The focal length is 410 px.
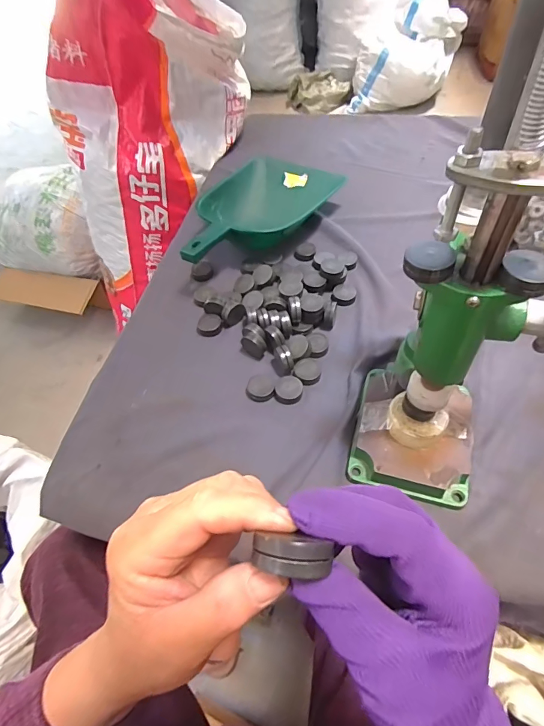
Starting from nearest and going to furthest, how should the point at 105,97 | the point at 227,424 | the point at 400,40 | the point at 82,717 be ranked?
1. the point at 82,717
2. the point at 227,424
3. the point at 105,97
4. the point at 400,40

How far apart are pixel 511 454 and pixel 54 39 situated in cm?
93.2

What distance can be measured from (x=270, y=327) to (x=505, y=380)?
11.36 inches

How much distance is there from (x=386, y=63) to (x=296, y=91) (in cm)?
49.6

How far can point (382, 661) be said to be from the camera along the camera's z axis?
16.2cm

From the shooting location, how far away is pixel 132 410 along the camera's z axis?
0.49 m

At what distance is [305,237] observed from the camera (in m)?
0.68

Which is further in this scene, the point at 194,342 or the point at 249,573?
the point at 194,342

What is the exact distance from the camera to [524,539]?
38.0cm

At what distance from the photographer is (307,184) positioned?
0.72 metres

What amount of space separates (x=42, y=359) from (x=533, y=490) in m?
1.33

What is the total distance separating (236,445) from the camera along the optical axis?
47.9cm

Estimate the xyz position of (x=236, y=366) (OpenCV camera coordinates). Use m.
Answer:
(-0.046, 0.004, 0.524)

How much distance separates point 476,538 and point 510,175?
0.32 metres

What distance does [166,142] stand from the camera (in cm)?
82.1

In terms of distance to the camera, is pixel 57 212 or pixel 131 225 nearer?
pixel 131 225

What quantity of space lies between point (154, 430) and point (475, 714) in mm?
387

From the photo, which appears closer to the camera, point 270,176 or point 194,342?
point 194,342

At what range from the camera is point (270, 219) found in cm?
68.9

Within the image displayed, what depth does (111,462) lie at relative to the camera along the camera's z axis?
456 millimetres

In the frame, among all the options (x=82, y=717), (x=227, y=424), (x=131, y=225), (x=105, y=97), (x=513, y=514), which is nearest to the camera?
(x=82, y=717)

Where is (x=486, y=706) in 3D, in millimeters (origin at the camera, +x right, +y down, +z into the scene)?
(88, 142, 170)

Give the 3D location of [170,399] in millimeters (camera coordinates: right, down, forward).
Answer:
(-124, 45, 504)
